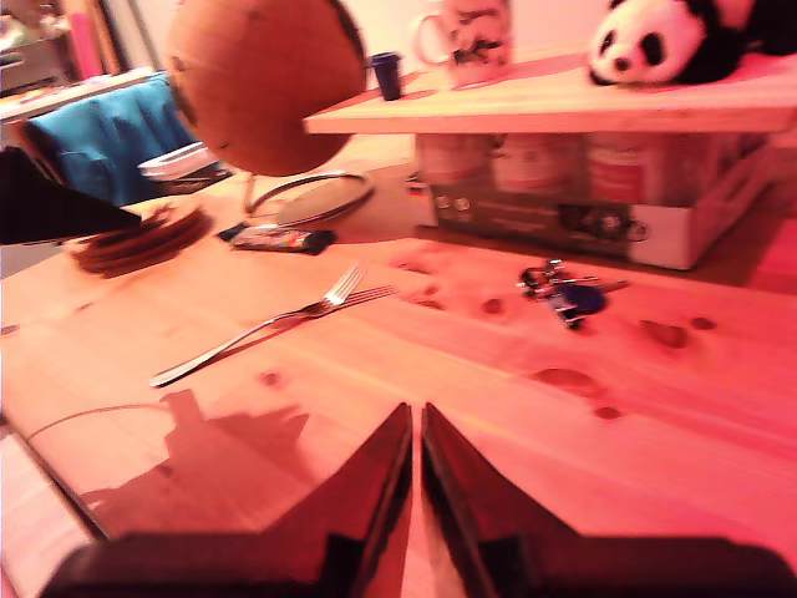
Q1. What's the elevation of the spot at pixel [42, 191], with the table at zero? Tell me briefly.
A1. It's 7.3 inches up.

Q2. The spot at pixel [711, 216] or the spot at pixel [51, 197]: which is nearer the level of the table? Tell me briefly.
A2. It's the spot at pixel [711, 216].

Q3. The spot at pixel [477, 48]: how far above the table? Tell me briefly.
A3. It's 6.9 inches up.

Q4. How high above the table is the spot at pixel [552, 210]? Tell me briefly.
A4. It's 1.6 inches up.

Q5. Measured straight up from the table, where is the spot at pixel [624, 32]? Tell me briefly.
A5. It's 7.2 inches up.

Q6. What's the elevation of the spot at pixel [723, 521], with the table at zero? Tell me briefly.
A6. It's 0.0 inches up.

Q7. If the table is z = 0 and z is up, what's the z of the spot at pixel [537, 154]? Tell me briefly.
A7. It's 3.6 inches up.

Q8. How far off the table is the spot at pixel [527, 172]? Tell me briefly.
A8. It's 2.9 inches up.

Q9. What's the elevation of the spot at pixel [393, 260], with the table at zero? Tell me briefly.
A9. It's 0.0 inches up.

